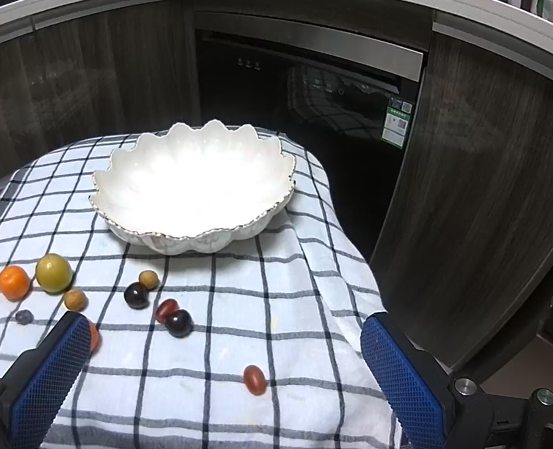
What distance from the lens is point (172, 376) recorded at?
0.287 metres

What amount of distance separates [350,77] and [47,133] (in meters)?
0.681

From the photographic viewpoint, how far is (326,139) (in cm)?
67.6

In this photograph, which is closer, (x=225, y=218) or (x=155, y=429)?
(x=155, y=429)

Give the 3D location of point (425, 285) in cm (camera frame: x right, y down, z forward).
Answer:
(32.4, 13.1, 66.5)

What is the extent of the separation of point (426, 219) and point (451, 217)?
0.183ft

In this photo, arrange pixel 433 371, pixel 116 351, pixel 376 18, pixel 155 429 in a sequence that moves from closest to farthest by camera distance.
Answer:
pixel 433 371
pixel 155 429
pixel 116 351
pixel 376 18

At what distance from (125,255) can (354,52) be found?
1.613 ft

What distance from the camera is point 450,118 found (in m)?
0.467

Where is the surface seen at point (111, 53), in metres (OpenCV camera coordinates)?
(-0.386, -0.417, 0.659)

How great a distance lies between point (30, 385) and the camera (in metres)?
0.059

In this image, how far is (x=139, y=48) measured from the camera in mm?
711

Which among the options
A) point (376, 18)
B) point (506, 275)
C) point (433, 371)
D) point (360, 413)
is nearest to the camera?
point (433, 371)

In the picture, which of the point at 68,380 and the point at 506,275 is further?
the point at 506,275

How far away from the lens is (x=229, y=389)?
11.16 inches

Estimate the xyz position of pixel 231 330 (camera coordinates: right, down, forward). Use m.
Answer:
(-0.045, 0.111, 0.335)

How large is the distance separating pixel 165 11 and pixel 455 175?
76.9 centimetres

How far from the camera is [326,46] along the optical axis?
0.548 metres

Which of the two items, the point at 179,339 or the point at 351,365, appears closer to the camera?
the point at 351,365

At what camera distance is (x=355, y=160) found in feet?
2.129

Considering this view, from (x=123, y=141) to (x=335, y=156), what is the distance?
441 millimetres

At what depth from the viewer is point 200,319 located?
1.122ft

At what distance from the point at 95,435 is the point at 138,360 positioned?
0.301 ft
